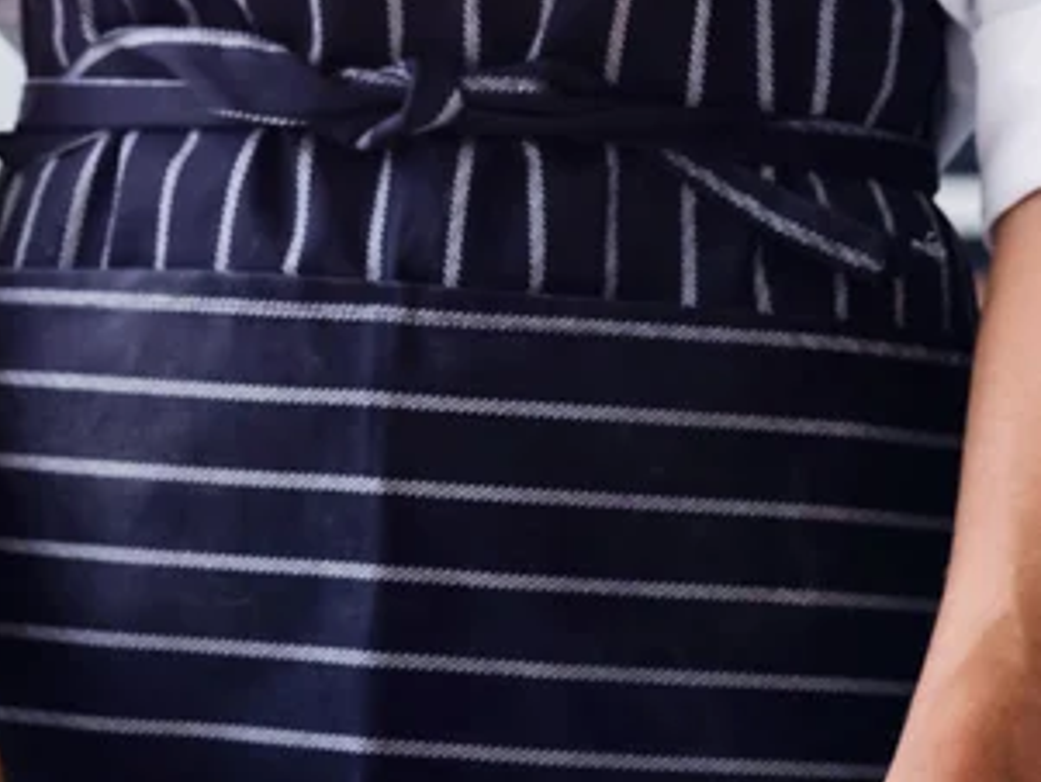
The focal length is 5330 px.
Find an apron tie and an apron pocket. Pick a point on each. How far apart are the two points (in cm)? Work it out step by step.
Apron tie: at (472, 112), depth ≈ 200.9 cm
Apron pocket: at (437, 562), depth ≈ 198.0 cm
Offset in the image plane ≈ 16.8 cm
Depth offset = 200.9 − 198.0 = 2.9 cm
Total distance = √(offset in the image plane² + depth offset²) = √(16.8² + 2.9²) = 17.0 cm
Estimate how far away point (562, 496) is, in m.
1.987
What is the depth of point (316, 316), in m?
1.992
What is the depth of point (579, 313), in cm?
198.8
